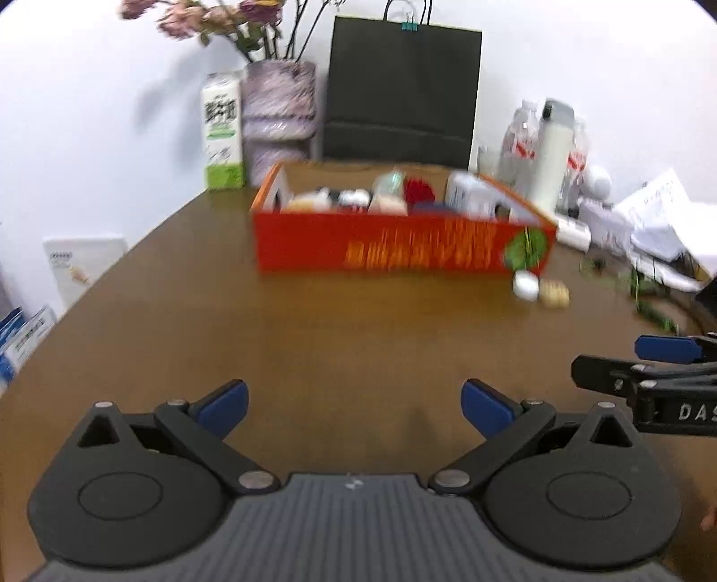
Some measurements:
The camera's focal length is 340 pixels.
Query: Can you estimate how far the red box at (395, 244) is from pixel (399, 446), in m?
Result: roughly 0.193 m
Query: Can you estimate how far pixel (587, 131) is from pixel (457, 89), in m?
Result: roughly 0.357 m
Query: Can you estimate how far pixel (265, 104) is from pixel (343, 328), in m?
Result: roughly 0.423 m
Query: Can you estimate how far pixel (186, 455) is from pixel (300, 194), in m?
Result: roughly 0.472 m
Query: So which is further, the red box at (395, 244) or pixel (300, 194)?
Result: pixel (300, 194)
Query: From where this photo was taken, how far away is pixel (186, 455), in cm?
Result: roughly 6.9 cm
